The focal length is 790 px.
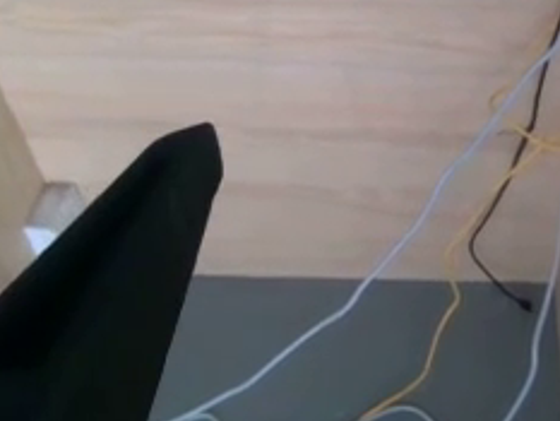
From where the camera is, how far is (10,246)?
1143 mm

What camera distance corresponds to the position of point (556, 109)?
3.133 ft

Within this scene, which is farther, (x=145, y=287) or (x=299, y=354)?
(x=299, y=354)

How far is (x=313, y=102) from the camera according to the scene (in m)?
1.037

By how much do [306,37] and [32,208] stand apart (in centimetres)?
45.7

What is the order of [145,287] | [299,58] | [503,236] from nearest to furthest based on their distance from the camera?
[145,287], [299,58], [503,236]

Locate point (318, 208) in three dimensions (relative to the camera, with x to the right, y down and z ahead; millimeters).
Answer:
(60, -1, 1183)

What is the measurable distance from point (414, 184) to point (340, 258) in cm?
20.6

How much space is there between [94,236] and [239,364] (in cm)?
114.1

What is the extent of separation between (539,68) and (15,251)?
70.8cm

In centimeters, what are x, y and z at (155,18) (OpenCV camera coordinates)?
(-13.7, -22.1, 98.6)

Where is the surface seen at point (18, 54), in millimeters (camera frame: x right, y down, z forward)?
(-301, -187, 1061)

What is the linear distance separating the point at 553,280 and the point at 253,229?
459mm

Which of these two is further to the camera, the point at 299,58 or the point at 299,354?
the point at 299,354

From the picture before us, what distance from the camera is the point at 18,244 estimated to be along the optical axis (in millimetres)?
1157

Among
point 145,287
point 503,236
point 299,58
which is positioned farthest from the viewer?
point 503,236

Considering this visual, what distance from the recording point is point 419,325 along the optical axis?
1.209m

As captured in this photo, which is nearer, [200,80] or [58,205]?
[200,80]

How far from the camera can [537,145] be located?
3.295 ft

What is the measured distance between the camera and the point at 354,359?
1199 millimetres

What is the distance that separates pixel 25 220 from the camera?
1171 millimetres

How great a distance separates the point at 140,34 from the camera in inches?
39.71

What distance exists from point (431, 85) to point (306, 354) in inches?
18.03
